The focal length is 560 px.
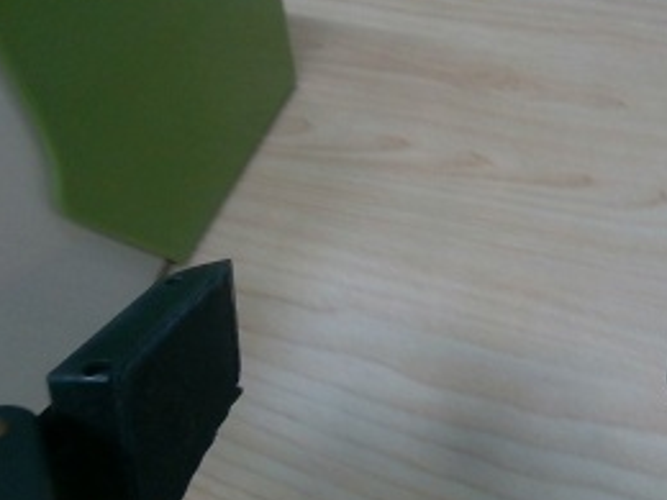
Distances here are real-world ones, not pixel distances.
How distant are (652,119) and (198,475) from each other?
0.829 feet

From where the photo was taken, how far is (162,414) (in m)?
0.070

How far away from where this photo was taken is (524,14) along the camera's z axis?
32.2 centimetres

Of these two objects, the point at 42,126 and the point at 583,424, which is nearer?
the point at 42,126

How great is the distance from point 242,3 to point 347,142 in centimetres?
7.4

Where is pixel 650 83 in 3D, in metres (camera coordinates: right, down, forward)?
(0.165, -0.087, 0.274)

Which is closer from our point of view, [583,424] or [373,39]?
[583,424]

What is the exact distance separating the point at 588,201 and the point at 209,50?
0.164m

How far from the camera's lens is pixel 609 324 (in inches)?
7.66

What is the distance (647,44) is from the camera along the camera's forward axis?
0.295m

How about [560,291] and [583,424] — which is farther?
[560,291]

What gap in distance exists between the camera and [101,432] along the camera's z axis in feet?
0.208

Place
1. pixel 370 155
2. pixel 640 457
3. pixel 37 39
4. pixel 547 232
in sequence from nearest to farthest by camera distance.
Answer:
pixel 37 39 → pixel 640 457 → pixel 547 232 → pixel 370 155

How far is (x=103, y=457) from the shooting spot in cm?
6.4

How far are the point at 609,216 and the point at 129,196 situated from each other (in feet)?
0.606

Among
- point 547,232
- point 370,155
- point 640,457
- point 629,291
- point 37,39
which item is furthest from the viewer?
point 370,155

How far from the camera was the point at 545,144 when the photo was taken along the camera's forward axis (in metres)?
0.254

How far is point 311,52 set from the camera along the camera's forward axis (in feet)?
1.029

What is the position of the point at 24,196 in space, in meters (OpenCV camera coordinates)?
(-0.079, -0.014, 0.154)

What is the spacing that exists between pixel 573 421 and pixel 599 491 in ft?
0.074

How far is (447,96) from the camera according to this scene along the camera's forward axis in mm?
281

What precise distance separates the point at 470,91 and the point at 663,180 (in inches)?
4.08

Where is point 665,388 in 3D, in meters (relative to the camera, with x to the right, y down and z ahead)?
(0.114, 0.048, 0.178)
